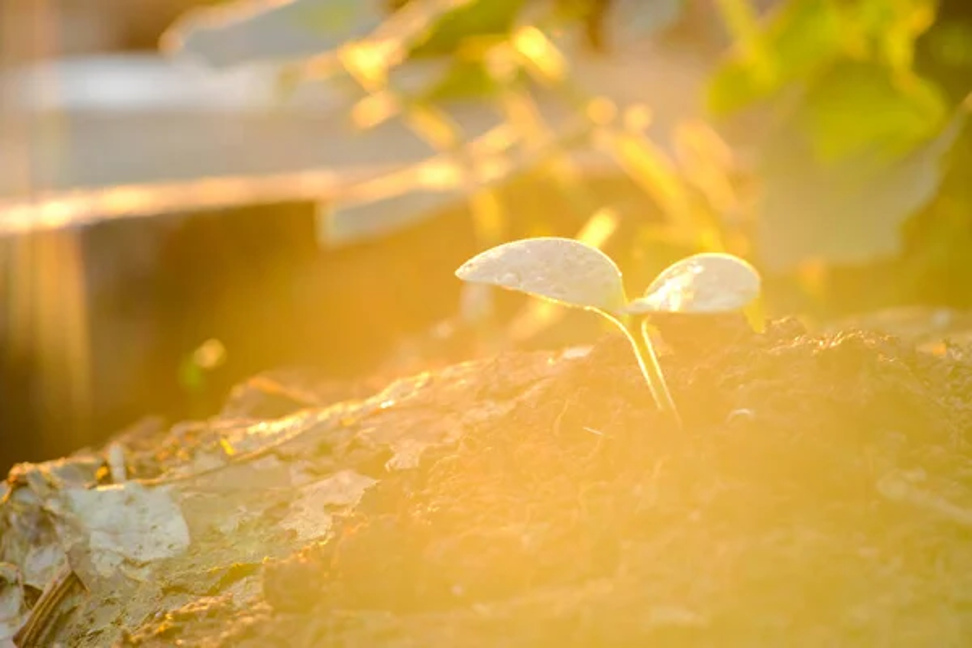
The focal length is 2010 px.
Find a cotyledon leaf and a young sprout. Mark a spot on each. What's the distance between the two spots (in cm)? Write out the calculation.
Cotyledon leaf: pixel (551, 272), depth ≈ 32.5 cm
Young sprout: pixel (608, 292), depth ≈ 32.5 cm
Gap across the image ≈ 1.0 cm
Depth gap = 32.5 − 32.5 = 0.0 cm
Distance = √(gap across the image² + depth gap²) = √(1.0² + 0.0²) = 1.0 cm
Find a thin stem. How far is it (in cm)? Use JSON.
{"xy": [650, 366], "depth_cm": 35.2}
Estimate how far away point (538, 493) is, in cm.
34.3
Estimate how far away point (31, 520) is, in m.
0.404
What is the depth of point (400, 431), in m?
0.406
